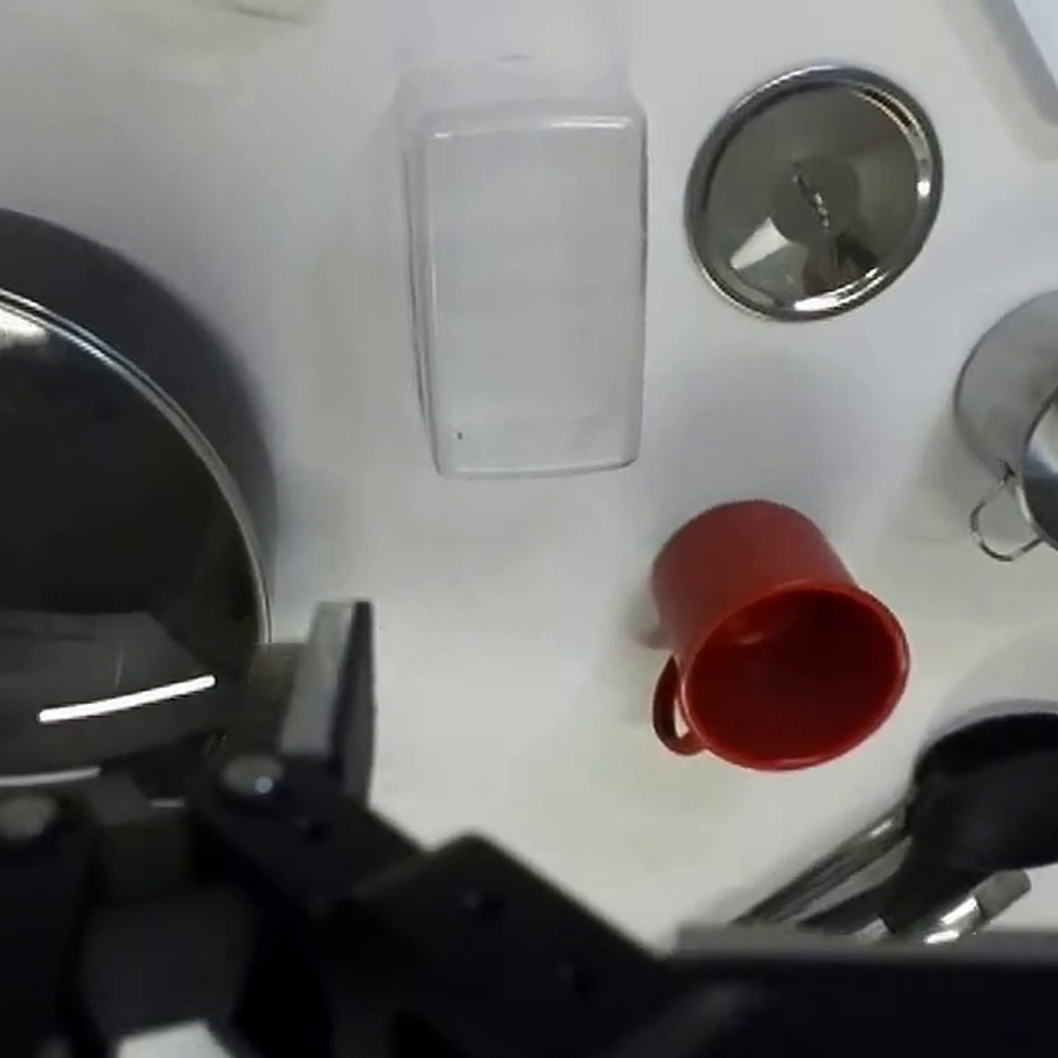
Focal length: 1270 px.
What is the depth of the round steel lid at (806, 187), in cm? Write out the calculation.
True size ~ 9.6 cm
Endpoints: (724, 118), (904, 269)
Size in pixels = sqrt((904 - 724)**2 + (269 - 118)**2) = 235 px
Distance from the camera = focal length * true size / size in pixels = 1270 * 9.6 / 235 = 51.9 cm
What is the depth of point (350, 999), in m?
0.098
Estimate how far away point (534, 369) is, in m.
0.522
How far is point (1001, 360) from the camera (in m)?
0.512
